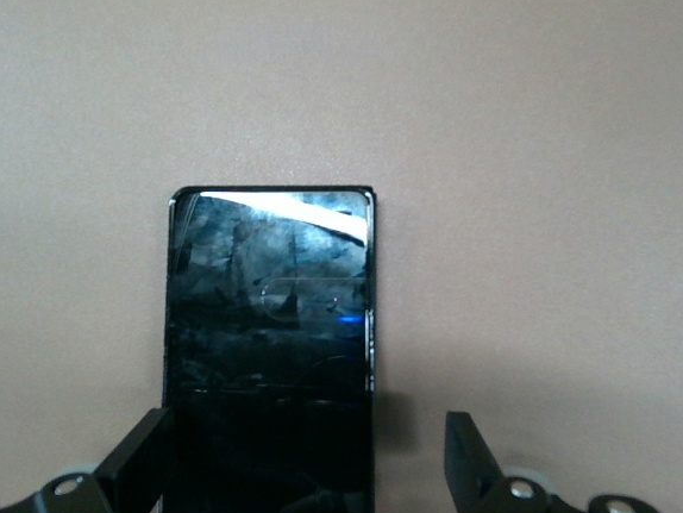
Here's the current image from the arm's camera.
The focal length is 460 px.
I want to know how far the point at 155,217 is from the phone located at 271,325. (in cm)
About 6.1 centimetres.
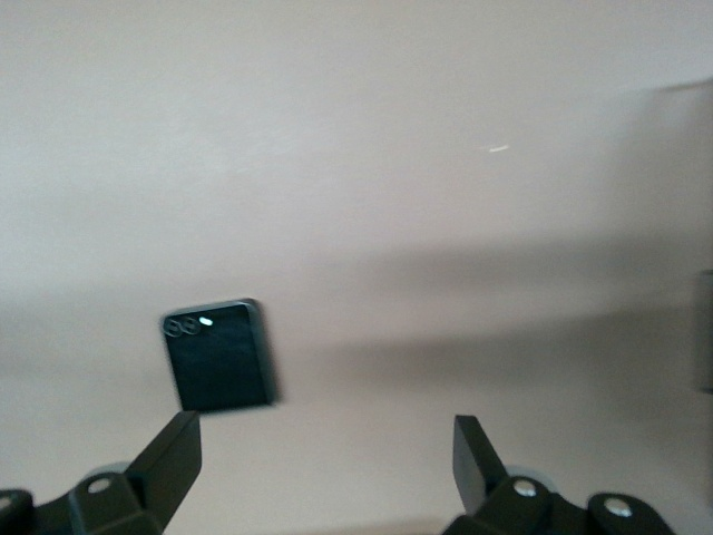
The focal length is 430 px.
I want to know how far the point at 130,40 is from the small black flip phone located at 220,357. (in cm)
About 23.5 centimetres.
